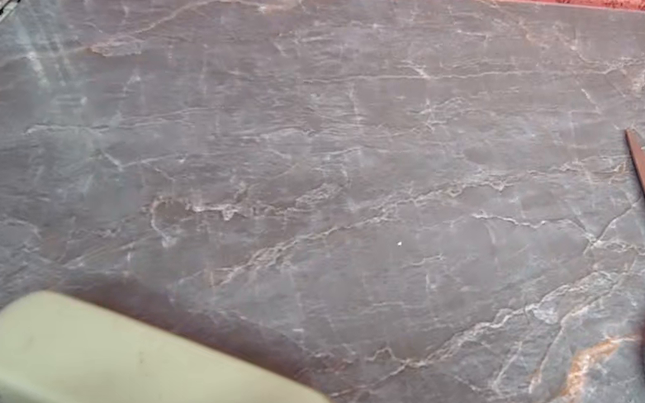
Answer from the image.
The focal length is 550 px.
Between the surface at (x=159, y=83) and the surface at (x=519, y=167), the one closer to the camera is the surface at (x=519, y=167).
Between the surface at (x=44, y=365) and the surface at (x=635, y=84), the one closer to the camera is the surface at (x=44, y=365).
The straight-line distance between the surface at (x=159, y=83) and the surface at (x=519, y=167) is 19.8 cm.
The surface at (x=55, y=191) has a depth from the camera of 28.3 cm.
